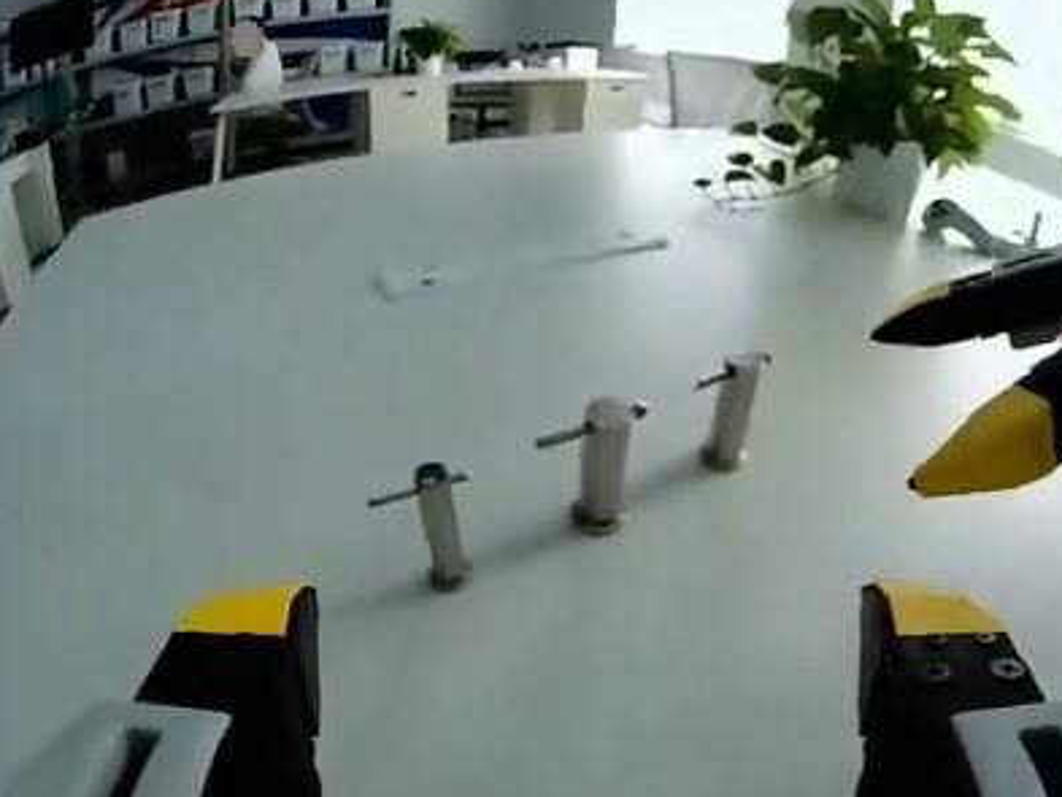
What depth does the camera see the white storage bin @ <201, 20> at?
3600 mm
